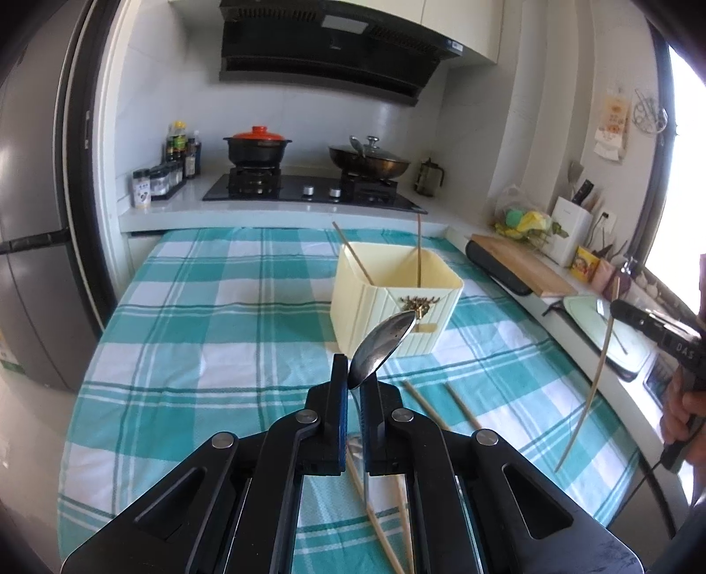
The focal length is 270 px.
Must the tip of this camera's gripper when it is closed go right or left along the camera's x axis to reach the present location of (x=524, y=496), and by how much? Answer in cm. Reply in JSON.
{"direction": "right", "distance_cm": 4.6}

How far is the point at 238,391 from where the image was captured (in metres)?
0.295

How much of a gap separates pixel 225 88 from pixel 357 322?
116.8 centimetres

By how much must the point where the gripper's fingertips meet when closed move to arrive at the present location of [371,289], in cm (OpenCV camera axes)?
(2.4, -3.8, 18.2)

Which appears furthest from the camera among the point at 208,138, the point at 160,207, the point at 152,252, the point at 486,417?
the point at 208,138

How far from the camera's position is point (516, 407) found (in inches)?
13.06

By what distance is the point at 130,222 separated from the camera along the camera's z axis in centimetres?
55.3

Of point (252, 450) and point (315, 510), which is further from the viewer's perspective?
point (315, 510)

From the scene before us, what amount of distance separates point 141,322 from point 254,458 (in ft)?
1.351

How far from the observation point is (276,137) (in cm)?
79.9

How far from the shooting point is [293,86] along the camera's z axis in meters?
0.920

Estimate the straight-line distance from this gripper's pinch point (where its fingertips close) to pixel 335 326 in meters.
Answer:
0.286

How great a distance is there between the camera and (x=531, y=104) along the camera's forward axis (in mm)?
727

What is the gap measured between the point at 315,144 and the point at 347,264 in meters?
0.998

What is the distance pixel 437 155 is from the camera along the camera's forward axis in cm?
120.1

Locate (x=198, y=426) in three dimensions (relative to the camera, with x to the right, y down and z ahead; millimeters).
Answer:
(-168, 148, 241)

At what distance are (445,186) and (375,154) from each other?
19.09 inches

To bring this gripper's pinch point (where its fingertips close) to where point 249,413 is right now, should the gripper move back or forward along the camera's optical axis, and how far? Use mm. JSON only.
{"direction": "forward", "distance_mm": 144}

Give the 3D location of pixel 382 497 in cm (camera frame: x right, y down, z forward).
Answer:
(3.2, 20.6, 21.6)

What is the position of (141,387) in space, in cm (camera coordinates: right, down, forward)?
(-26.4, 12.0, 25.3)

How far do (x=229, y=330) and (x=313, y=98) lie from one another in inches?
43.06

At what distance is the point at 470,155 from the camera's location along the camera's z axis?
3.249 ft

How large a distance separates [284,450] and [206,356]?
319 mm

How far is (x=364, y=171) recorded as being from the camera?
885mm

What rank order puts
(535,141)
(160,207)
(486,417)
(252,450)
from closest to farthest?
(252,450)
(486,417)
(160,207)
(535,141)

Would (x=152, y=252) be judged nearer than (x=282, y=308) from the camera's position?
No

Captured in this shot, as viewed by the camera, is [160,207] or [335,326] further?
[160,207]
